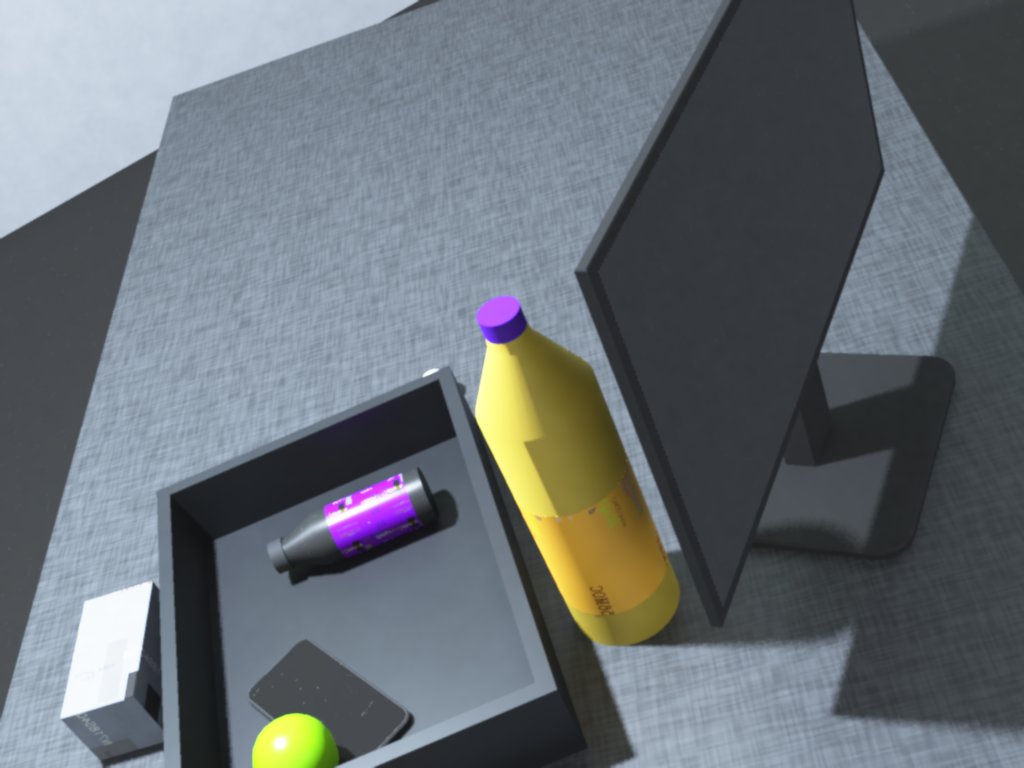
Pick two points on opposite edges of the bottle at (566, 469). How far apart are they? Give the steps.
Physical size ~ 8.5 cm
Edge pixels: (512, 492), (623, 447)
Size in the image = sqrt((623 - 512)**2 + (492 - 447)**2) = 120 px
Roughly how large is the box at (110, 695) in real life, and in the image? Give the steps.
Physical size ~ 14.0 cm
Edge pixels: (108, 594), (112, 756)
Size in the image = sqrt((112 - 108)**2 + (756 - 594)**2) = 162 px
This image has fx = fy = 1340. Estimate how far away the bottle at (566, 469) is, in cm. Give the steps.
Distance from the camera = focal length * physical size / size in the image = 1340 * 8.5 / 120 = 94.9 cm
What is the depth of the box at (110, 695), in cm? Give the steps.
Distance from the camera = focal length * physical size / size in the image = 1340 * 14.0 / 162 = 115.8 cm
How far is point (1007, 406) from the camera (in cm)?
109.4
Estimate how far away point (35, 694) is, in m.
1.227
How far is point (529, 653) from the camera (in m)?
0.974
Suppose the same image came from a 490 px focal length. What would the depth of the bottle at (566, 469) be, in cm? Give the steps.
Distance from the camera = focal length * physical size / size in the image = 490 * 8.5 / 120 = 34.7 cm
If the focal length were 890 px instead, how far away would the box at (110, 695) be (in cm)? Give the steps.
Distance from the camera = focal length * physical size / size in the image = 890 * 14.0 / 162 = 76.9 cm
